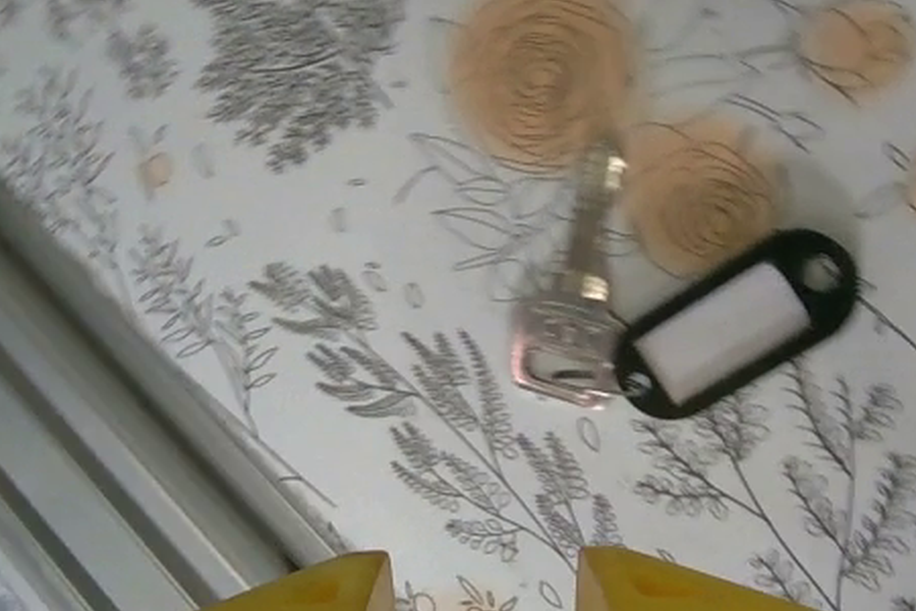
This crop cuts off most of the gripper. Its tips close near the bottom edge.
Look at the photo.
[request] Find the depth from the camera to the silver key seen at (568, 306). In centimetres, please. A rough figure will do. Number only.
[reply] 16
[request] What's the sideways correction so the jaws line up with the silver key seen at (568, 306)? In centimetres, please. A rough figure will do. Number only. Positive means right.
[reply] 2
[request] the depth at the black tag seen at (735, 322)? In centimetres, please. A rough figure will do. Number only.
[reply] 15
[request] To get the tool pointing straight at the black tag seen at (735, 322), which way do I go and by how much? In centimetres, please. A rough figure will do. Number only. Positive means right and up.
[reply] [5, 0]
